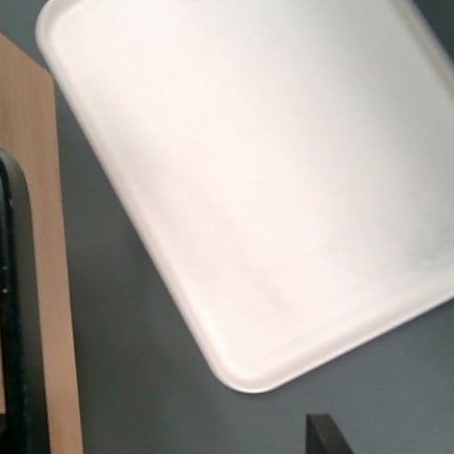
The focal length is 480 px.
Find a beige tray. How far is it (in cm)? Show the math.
Position in the image: (284, 158)
Opposite edges: (127, 211), (440, 43)
Span in the image = √((440 - 127)² + (211 - 43)²) = 355 px
Physical span ≈ 27.6 cm
Distance from the camera = focal length × physical span / span in the image = 480 × 27.6 / 355 = 37.3 cm
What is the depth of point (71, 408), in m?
0.235
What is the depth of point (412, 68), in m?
0.365
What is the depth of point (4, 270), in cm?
14.2
